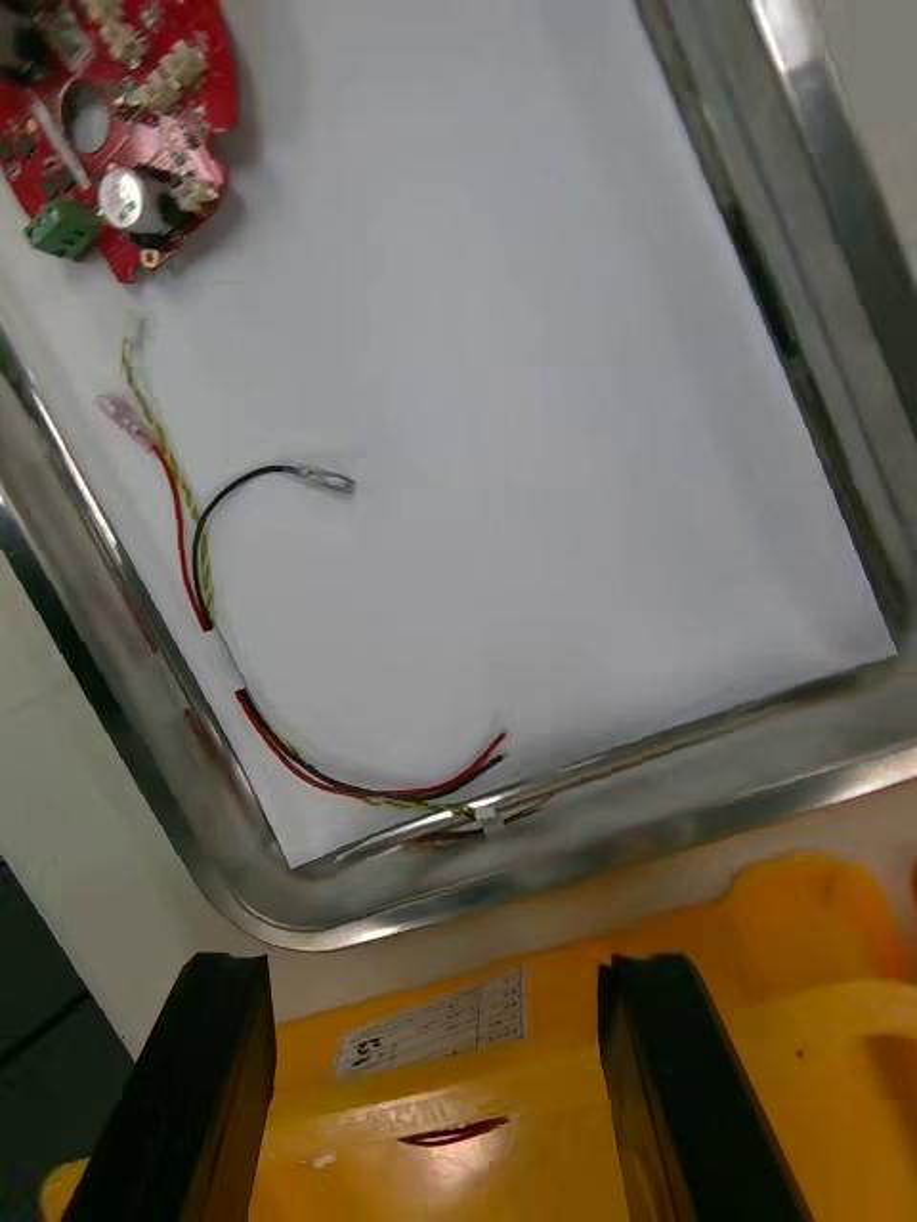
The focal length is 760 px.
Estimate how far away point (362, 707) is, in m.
0.257
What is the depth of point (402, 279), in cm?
21.9
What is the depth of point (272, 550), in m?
0.249
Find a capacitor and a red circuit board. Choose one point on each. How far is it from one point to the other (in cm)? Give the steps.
Capacitor: pixel (138, 205), depth ~ 20.4 cm
Red circuit board: pixel (182, 138), depth ~ 20.9 cm
Difference across the image ~ 2.4 cm
Depth difference = 20.9 - 20.4 = 0.5 cm
Total distance = sqrt(difference across the image**2 + depth difference**2) = sqrt(2.4**2 + 0.5**2) = 2.5 cm
